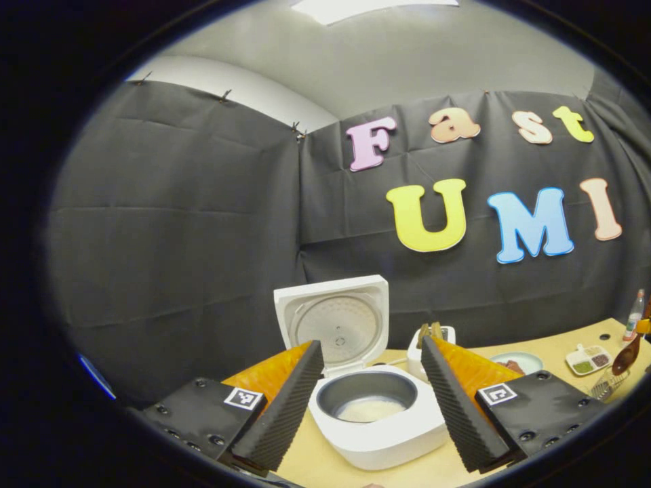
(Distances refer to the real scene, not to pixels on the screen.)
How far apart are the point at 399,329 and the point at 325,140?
1329mm

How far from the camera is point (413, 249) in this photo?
2.847 ft

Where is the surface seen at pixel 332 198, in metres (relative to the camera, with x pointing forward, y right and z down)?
(1.165, 0.034, -0.285)

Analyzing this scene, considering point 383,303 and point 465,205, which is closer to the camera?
point 383,303

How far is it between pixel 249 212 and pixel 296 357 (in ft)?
3.25

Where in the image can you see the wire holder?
(603, 388)

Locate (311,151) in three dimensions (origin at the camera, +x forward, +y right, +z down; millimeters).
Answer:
(1341, -117, -703)

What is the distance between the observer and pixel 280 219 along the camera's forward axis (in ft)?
3.80

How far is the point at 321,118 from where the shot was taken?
252.7 centimetres

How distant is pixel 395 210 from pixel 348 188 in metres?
0.31

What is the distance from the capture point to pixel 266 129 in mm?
1186

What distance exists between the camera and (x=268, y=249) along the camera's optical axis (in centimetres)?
106.0

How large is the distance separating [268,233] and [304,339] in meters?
0.75

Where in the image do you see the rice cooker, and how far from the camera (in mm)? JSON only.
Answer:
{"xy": [376, 407], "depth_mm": 390}

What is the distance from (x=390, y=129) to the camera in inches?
39.71

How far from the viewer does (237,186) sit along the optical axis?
97.5 centimetres

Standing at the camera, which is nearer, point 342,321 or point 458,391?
point 458,391

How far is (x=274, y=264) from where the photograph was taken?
3.501 ft
